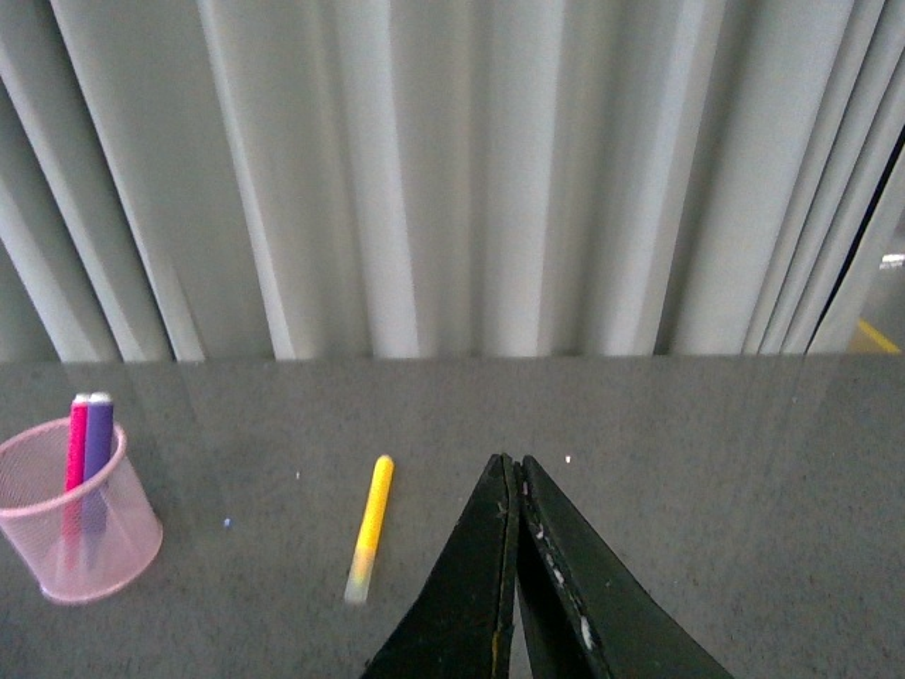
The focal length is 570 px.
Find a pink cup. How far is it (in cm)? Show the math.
Position in the image: (89, 538)
Endpoints: (41, 426), (107, 594)
Size in the image = √((107 − 41)² + (594 − 426)²) = 180 px
Real size ≈ 12.6 cm
Depth = focal length × real size ÷ size in the image = 570 × 12.6 ÷ 180 = 39.9 cm
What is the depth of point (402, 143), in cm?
52.4
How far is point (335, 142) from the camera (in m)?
0.570
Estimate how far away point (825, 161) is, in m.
0.516
